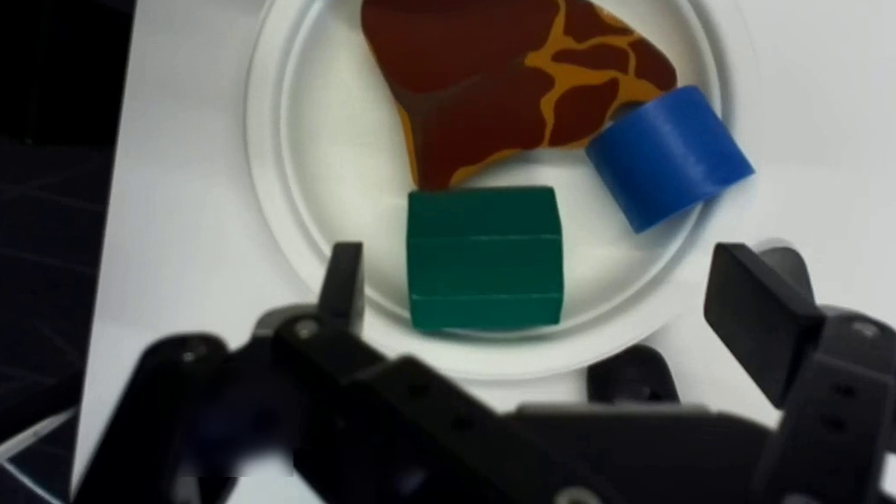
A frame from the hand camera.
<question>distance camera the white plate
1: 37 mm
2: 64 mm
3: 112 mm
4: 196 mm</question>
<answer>4: 196 mm</answer>
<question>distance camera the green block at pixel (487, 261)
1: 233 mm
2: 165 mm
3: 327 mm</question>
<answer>2: 165 mm</answer>
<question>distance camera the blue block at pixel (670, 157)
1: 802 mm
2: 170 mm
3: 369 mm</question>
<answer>2: 170 mm</answer>
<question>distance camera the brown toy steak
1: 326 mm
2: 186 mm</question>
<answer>2: 186 mm</answer>
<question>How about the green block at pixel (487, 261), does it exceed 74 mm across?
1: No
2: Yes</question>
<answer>1: No</answer>
